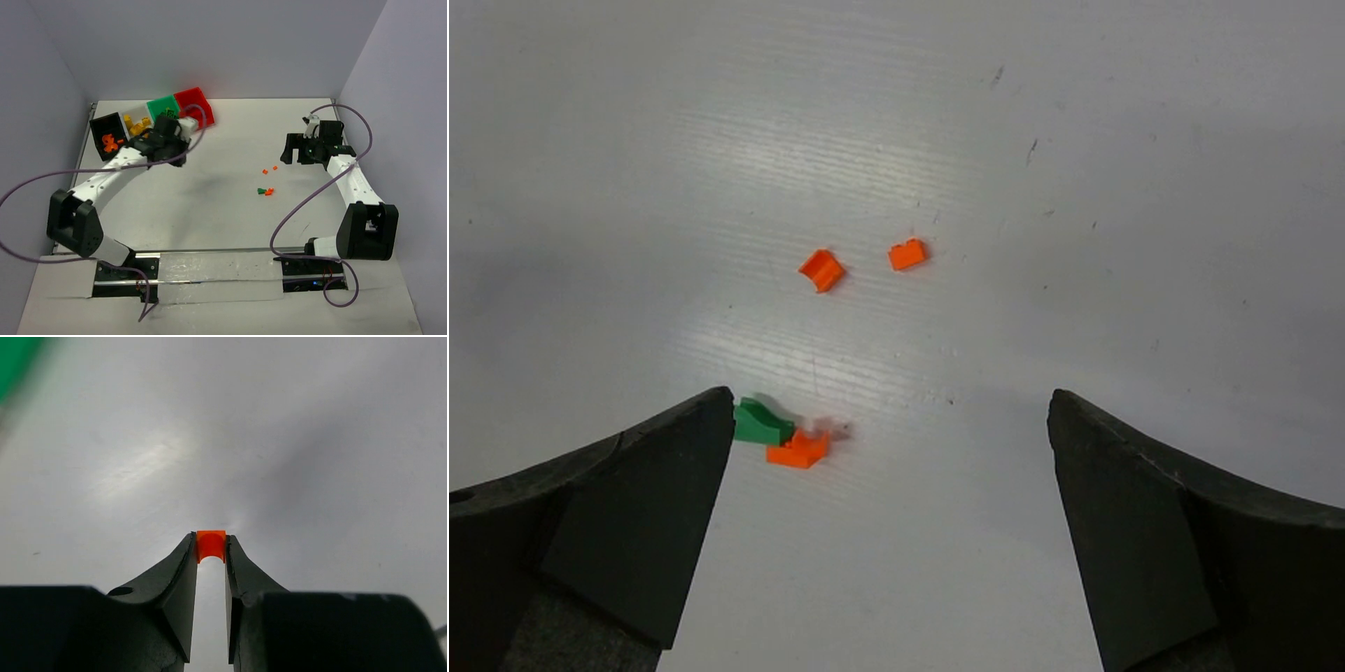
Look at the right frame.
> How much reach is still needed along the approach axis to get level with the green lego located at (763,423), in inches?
about 2.6 inches
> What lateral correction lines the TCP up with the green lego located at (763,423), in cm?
left by 7.1 centimetres
